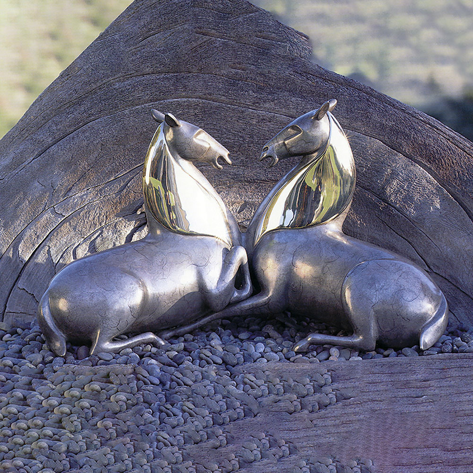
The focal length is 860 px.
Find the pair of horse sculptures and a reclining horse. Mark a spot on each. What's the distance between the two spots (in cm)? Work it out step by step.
Pair of horse sculptures: at (225, 258), depth ≈ 91.8 cm
Reclining horse: at (331, 255), depth ≈ 89.8 cm
Difference across the image ≈ 11.1 cm
Depth difference = 91.8 − 89.8 = 2.0 cm
Distance = √(difference across the image² + depth difference²) = √(11.1² + 2.0²) = 11.3 cm
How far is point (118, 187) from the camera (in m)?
1.075
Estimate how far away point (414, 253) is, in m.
1.034
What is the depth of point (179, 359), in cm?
84.4
